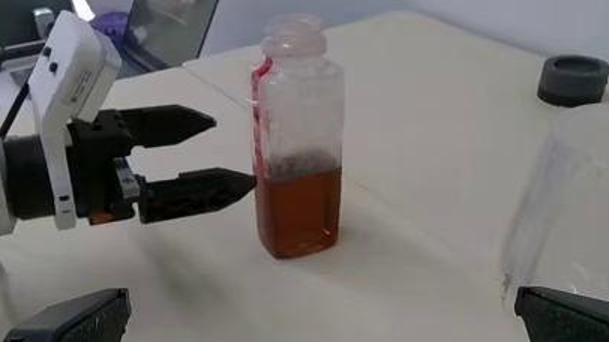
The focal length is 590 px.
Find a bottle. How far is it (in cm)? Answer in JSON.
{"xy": [296, 86], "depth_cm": 34.4}
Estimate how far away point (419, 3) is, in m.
0.81
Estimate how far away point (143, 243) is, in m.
0.42
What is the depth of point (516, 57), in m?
0.68
